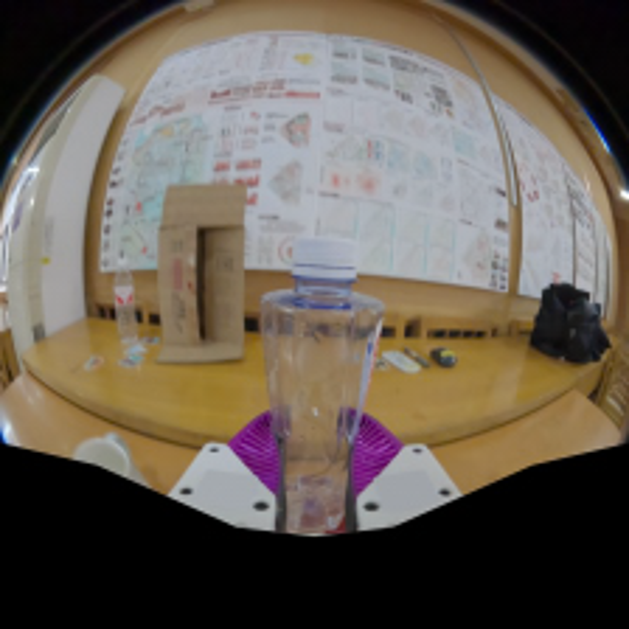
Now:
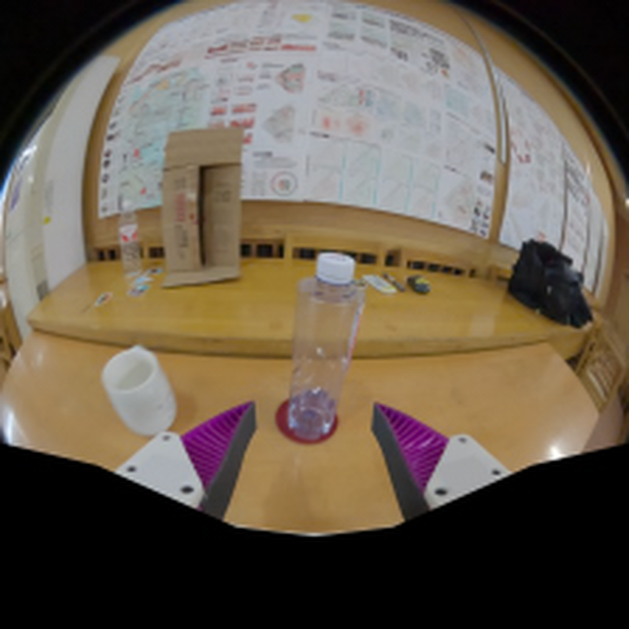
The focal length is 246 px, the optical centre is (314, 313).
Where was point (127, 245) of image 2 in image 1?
[122, 308]
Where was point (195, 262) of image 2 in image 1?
[193, 336]
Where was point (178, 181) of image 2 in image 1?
[175, 243]
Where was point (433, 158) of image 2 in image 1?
[448, 213]
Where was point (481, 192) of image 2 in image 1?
[497, 243]
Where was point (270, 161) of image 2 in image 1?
[277, 225]
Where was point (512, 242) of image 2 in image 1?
[530, 291]
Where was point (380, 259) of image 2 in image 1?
[399, 332]
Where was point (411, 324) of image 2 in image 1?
[442, 407]
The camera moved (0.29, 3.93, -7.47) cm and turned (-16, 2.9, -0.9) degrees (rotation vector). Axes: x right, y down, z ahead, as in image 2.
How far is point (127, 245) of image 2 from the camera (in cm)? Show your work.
In image 1: (122, 308)
Lens distortion: too large to triangulate
Depth by eye ≈ 52.2 cm
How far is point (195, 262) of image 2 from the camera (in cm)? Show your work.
In image 1: (193, 336)
Lens distortion: too large to triangulate
Depth by eye ≈ 60.1 cm
